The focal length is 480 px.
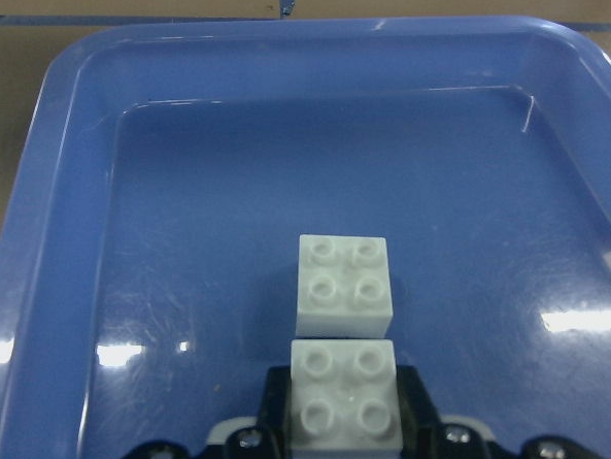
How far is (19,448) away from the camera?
13.2 centimetres

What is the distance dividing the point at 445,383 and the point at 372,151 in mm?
112

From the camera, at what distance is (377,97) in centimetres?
25.3

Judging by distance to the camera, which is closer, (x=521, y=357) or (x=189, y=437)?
(x=189, y=437)

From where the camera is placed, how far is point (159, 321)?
0.576 feet

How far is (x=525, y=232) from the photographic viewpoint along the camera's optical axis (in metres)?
0.206

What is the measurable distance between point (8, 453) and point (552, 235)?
210mm

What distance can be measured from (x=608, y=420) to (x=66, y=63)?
25.6cm

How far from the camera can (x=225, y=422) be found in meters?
0.149

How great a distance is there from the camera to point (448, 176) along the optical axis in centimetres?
22.3

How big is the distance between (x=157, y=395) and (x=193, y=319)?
29 mm

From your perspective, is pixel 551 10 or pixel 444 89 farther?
pixel 551 10

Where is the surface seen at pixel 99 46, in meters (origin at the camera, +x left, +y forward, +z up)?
(0.095, 0.218, 0.084)

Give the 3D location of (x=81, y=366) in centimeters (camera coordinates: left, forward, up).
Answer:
(7.6, 16.4, -4.7)

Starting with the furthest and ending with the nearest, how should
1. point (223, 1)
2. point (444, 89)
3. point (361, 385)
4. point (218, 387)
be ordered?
point (223, 1)
point (444, 89)
point (218, 387)
point (361, 385)

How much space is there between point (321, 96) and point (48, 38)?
0.163 m

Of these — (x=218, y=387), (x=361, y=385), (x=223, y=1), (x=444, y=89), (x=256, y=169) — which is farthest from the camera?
(x=223, y=1)

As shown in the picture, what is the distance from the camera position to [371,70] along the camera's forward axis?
24.6 centimetres

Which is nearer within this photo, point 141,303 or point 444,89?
point 141,303

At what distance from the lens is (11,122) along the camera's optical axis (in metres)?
0.232

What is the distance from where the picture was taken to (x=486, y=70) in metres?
0.254

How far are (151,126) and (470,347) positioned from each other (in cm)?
17.4

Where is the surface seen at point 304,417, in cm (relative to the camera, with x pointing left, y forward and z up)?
(0.0, 13.5, -5.3)
